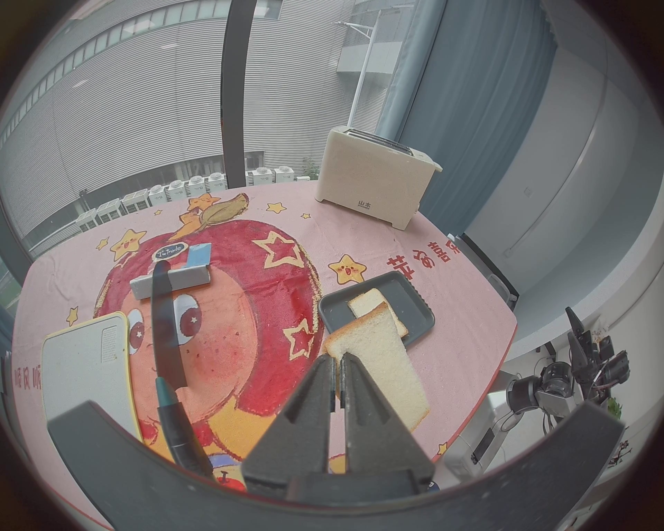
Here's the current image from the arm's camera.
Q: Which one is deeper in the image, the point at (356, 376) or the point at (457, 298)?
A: the point at (457, 298)
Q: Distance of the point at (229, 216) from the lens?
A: 31.4 cm
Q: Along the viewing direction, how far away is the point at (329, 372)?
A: 6.9 cm
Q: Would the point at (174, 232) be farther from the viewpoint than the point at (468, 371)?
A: yes
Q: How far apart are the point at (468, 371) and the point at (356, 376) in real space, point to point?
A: 26.9 cm
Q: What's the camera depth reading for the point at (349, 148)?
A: 30.5 cm
